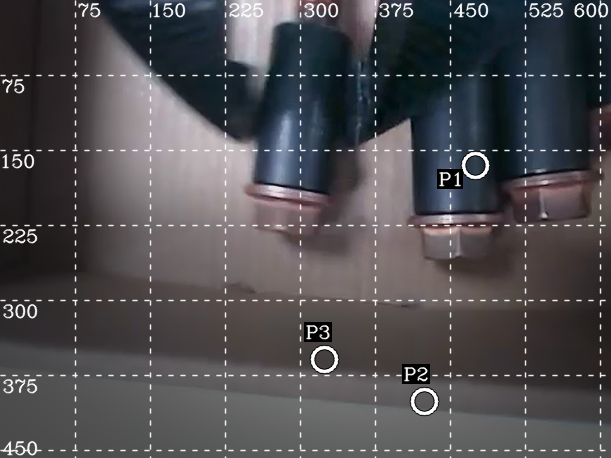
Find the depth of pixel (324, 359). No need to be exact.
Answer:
Roughly 8cm
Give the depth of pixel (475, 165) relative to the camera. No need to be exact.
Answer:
Roughly 10cm
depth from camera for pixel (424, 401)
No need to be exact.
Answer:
Roughly 7cm
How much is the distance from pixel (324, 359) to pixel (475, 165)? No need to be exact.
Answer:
Roughly 5cm
